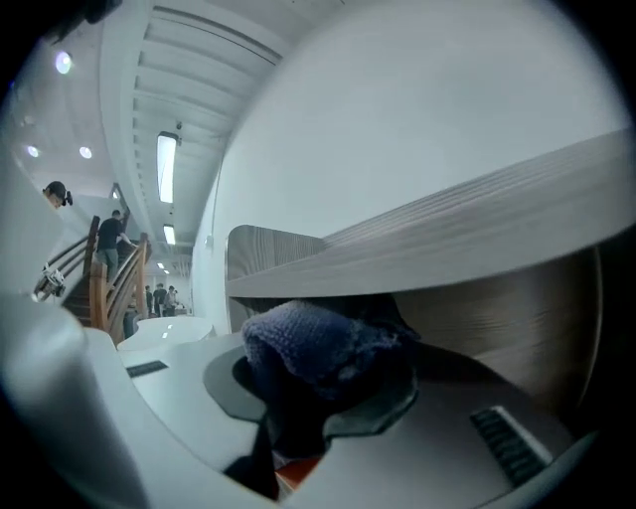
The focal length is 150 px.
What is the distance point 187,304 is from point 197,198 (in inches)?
129.78

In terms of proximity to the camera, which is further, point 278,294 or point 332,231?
point 332,231

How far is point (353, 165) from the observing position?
0.204 metres

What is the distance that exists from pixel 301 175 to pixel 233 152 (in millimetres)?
1000

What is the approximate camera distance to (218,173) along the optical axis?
49.83 inches

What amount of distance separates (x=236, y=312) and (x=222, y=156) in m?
1.906

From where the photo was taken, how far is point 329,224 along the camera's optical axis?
0.229 metres

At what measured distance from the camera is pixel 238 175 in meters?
0.652

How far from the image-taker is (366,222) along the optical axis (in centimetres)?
16.5

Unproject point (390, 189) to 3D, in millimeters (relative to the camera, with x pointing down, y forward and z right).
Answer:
(-74, 164, 90)

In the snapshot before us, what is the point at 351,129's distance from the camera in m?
0.208

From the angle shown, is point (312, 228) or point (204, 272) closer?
point (312, 228)

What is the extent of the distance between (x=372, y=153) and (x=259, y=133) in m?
0.604

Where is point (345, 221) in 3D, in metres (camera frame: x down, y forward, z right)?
(-0.042, 0.208, 0.042)

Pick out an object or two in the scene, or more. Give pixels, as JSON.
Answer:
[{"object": "blue cloth", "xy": [318, 347]}]

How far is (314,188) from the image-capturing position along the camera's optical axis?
25.9 centimetres

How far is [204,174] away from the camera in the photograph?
177.4 centimetres

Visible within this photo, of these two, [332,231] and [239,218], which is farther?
[239,218]
